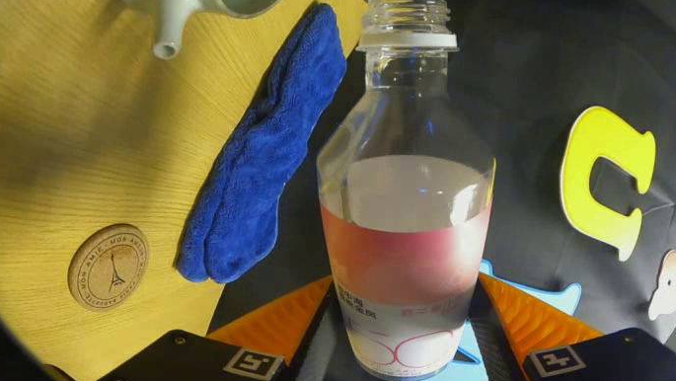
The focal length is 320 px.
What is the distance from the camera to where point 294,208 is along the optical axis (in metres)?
0.483

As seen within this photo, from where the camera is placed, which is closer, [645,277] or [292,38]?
[292,38]

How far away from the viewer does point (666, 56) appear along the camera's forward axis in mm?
346

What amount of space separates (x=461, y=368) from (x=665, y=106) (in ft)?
2.541

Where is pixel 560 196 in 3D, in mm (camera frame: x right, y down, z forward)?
(381, 28, 452)

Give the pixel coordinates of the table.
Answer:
[56, 104]

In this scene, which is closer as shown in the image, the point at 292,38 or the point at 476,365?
the point at 292,38

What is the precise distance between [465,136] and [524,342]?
0.081 meters

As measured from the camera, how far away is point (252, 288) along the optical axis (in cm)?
47.7

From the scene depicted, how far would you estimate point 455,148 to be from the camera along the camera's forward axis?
0.086 m

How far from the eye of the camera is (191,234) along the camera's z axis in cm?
26.6

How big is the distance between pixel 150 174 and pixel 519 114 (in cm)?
56.3

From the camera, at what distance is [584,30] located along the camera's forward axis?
39.9 centimetres

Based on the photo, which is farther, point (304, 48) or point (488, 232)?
point (488, 232)

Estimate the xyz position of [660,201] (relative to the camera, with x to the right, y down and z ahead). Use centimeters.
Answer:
(72.6, 7.8, 44.2)

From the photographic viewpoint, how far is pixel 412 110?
0.088 meters

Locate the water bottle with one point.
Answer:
(407, 192)

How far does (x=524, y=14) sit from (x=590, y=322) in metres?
0.730

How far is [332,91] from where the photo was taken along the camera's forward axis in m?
0.378
